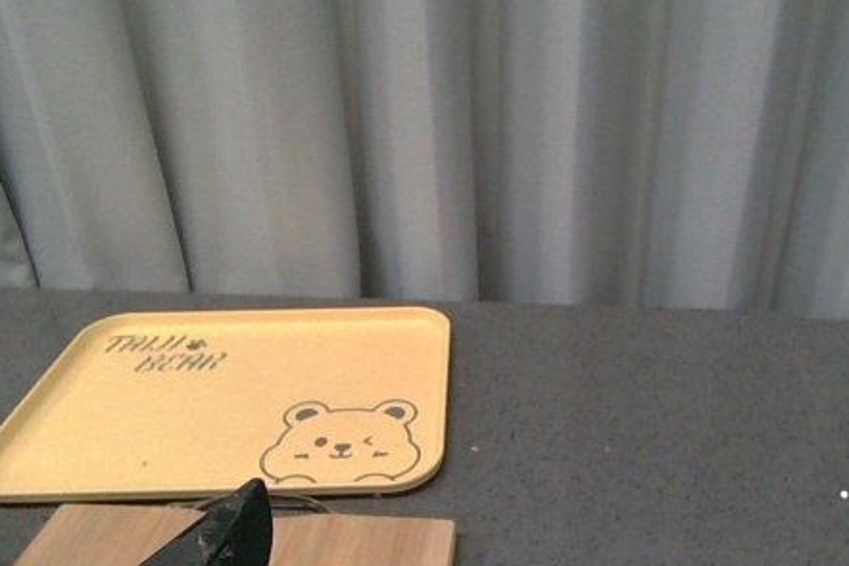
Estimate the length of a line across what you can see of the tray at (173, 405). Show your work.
Actual size ≈ 31.6 cm
Opposite edges: (16, 409), (444, 397)
Size in pixels = √((444 − 16)² + (409 − 397)²) = 428 px
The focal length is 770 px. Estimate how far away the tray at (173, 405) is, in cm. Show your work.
Depth = focal length × actual size ÷ size in pixels = 770 × 31.6 ÷ 428 = 56.9 cm
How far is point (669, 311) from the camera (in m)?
0.705
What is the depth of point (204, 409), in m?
0.570
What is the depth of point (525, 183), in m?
0.687
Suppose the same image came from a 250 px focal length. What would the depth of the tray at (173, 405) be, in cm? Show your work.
Depth = focal length × actual size ÷ size in pixels = 250 × 31.6 ÷ 428 = 18.5 cm
